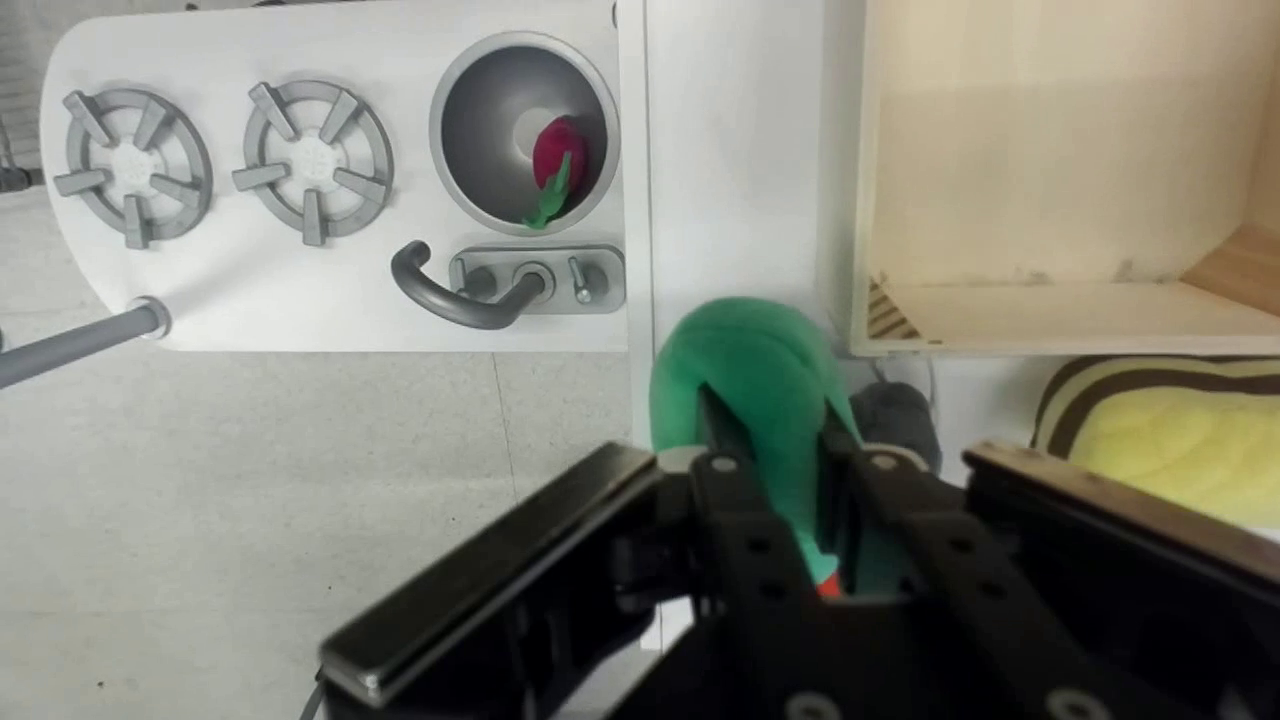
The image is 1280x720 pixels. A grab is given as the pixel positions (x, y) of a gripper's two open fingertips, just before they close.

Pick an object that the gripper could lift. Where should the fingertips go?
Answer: [[535, 181], [575, 207]]

